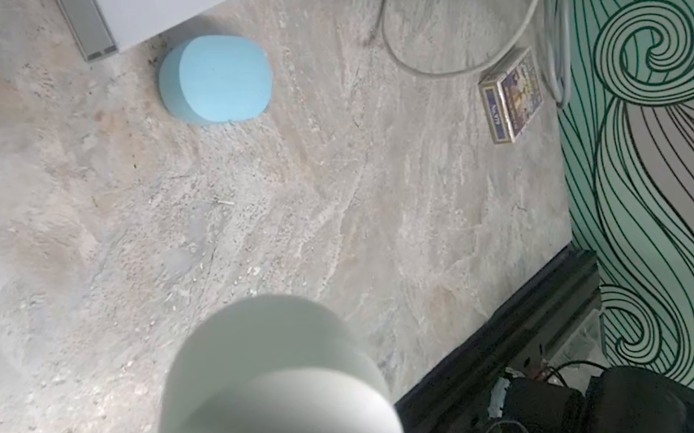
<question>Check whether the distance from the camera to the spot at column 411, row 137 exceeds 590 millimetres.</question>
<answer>No.</answer>
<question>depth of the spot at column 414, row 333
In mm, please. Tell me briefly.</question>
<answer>The depth is 434 millimetres.</answer>
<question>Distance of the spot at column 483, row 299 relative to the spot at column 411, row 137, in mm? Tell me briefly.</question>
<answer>I get 171 millimetres.</answer>
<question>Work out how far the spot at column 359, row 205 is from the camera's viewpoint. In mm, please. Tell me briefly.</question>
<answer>I'd estimate 382 millimetres.</answer>
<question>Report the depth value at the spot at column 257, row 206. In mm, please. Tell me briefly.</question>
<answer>About 310 millimetres.</answer>
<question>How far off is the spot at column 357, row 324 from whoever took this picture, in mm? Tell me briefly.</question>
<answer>Looks like 380 millimetres.</answer>
